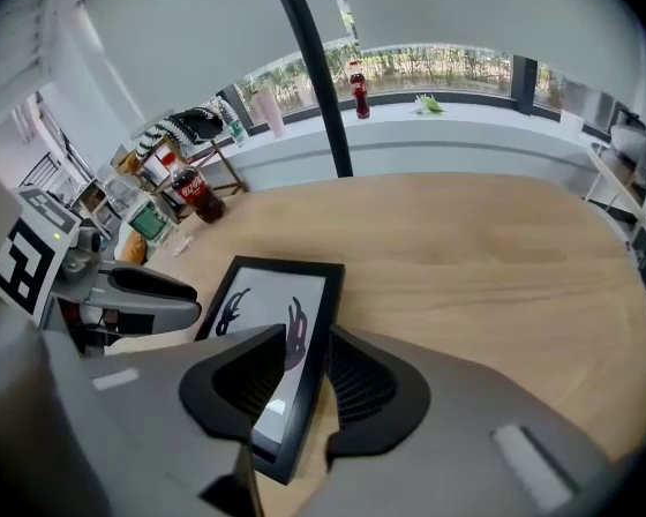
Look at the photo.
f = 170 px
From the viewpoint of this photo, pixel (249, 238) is 25.4 cm away.
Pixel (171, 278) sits 15.5 cm from the camera.
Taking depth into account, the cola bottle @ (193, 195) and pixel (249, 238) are 14.8 cm apart.
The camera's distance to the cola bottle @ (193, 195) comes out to 25.7 cm.
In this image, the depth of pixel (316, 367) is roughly 13.0 cm.
